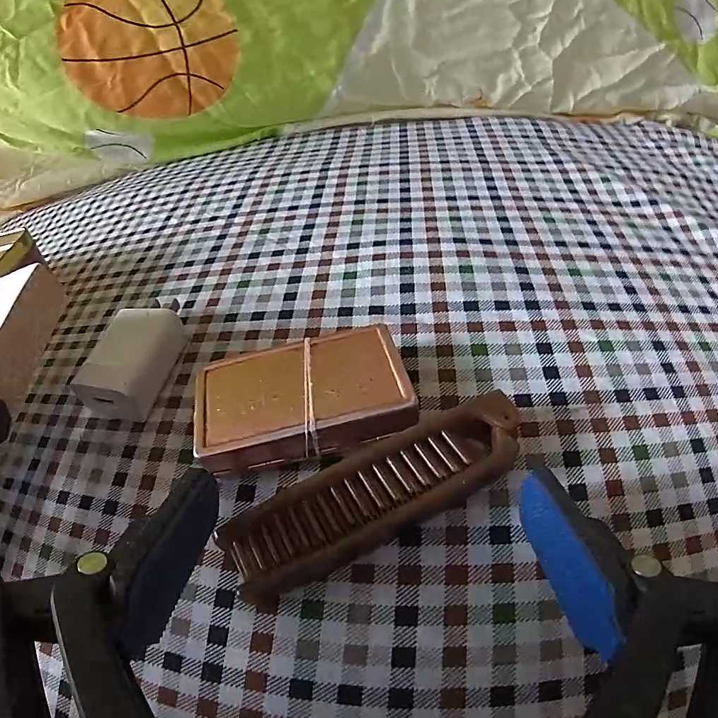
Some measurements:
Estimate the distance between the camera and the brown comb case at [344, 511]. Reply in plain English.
Maybe 12 centimetres.
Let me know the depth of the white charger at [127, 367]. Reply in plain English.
Looks like 15 centimetres.
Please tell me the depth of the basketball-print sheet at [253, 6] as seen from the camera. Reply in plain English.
About 24 centimetres.
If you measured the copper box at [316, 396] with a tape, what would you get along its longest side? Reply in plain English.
Roughly 7 centimetres at its longest.
